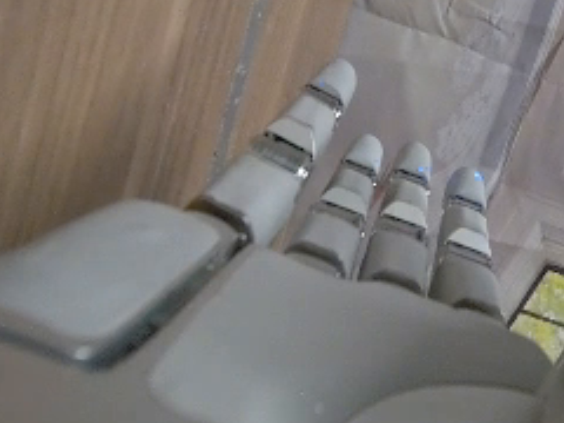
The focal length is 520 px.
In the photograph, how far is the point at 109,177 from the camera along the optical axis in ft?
0.681

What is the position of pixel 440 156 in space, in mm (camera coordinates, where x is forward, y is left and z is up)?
(511, -162, 52)

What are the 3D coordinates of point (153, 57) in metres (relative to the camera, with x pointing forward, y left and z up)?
(0.205, 0.043, 0.052)

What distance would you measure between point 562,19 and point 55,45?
46.0cm

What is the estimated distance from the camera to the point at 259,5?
284mm

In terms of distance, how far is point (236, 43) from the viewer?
0.889 ft

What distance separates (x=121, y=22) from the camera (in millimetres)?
181

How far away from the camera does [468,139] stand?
500 millimetres

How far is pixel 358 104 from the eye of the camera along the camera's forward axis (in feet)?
1.739

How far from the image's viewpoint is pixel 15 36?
14.6 centimetres

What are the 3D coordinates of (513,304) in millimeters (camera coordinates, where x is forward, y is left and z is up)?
(521, -244, -93)

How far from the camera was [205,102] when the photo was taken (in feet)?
0.863

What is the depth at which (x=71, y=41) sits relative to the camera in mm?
164
